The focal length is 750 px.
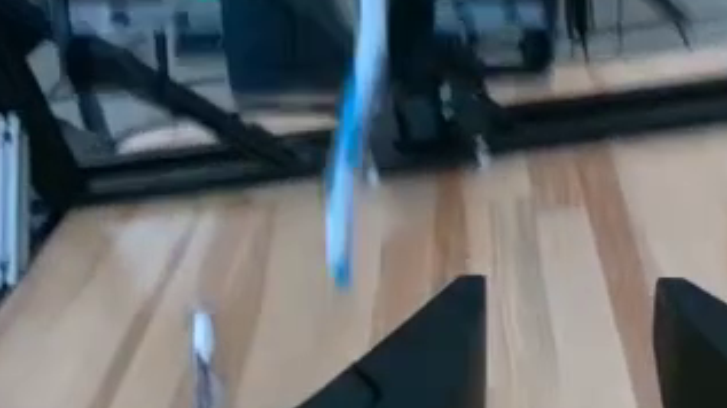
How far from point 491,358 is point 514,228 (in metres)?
0.14

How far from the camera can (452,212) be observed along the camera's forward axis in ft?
2.13

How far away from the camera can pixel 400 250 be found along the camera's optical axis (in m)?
0.62

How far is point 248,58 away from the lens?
26.2 centimetres

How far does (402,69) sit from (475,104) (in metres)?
0.45

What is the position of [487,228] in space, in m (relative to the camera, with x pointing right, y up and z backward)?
(0.105, -0.020, -0.619)

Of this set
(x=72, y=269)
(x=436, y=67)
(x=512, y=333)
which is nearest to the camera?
(x=436, y=67)

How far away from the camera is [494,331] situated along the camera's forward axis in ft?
1.71

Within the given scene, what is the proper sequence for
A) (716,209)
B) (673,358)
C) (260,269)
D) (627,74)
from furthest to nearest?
1. (627,74)
2. (260,269)
3. (716,209)
4. (673,358)

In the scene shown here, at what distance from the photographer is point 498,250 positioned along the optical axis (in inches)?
23.23

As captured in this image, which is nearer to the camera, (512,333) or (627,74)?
(512,333)

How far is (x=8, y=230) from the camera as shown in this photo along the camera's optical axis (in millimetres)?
714

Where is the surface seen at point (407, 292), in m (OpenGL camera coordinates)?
(0.035, -0.067, -0.577)

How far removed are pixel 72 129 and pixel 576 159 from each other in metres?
0.49

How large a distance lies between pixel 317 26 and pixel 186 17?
0.164 feet

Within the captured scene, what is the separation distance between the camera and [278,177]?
0.75 m

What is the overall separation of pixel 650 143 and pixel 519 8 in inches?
17.24

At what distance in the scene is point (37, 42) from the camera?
702 millimetres

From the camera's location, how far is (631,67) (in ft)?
2.52

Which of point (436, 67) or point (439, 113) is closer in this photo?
point (436, 67)

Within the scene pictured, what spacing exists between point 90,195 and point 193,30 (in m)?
0.55

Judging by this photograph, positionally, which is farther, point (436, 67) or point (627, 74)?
point (627, 74)

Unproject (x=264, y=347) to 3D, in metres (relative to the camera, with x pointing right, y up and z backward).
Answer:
(-0.068, -0.103, -0.563)
